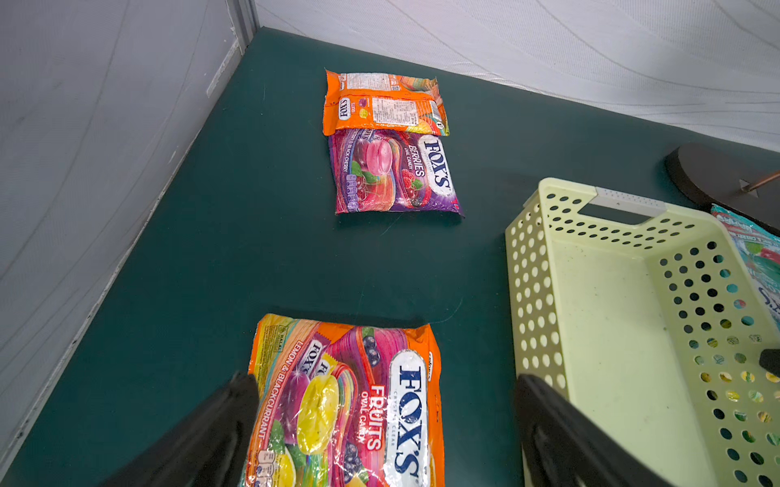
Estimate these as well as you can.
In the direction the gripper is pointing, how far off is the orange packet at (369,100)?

0.339 m

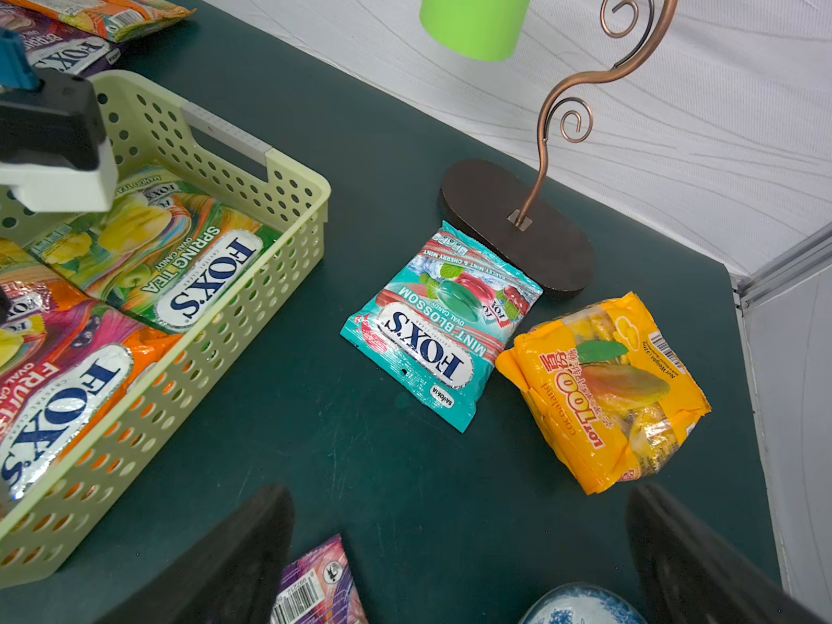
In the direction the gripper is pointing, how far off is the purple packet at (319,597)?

0.060 m

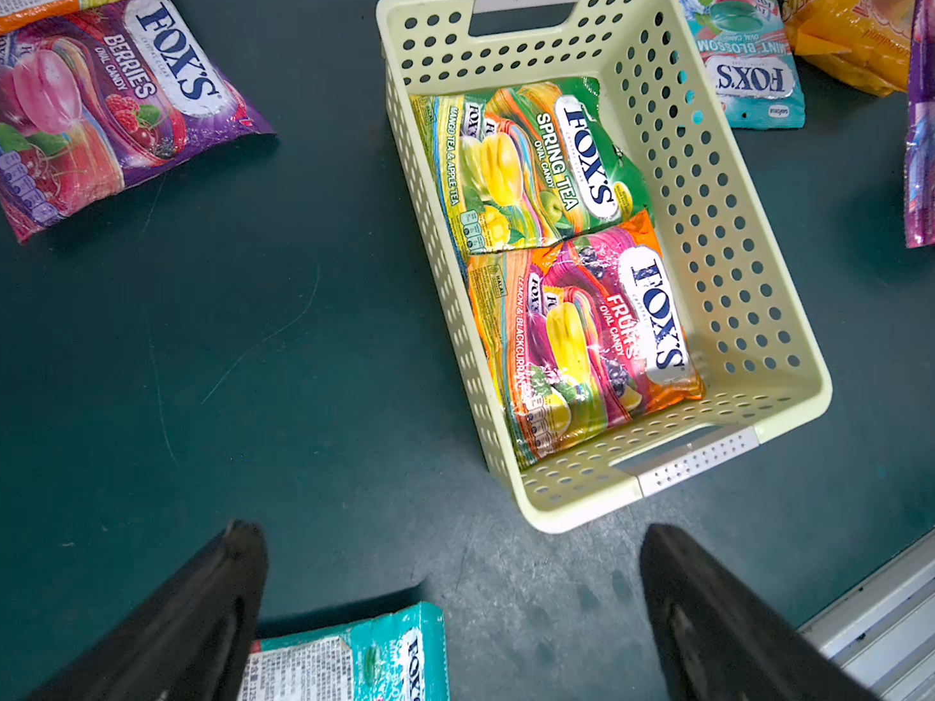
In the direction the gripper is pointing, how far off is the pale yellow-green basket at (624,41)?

0.323 m

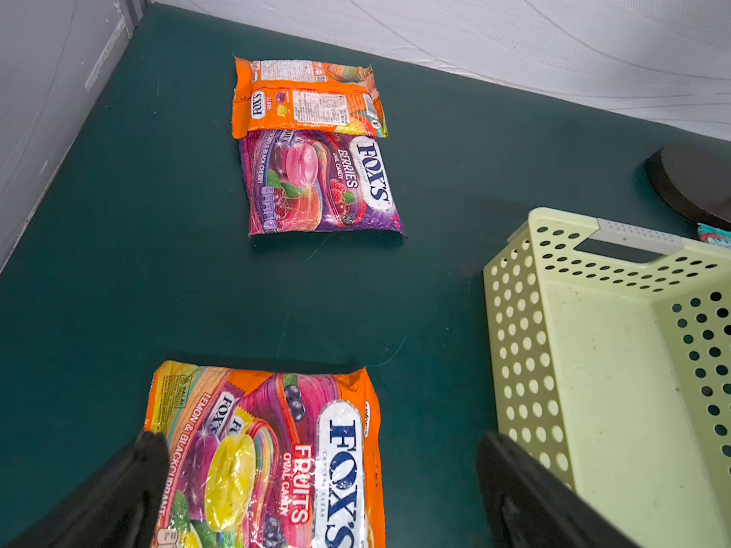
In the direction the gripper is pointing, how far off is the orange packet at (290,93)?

0.337 m

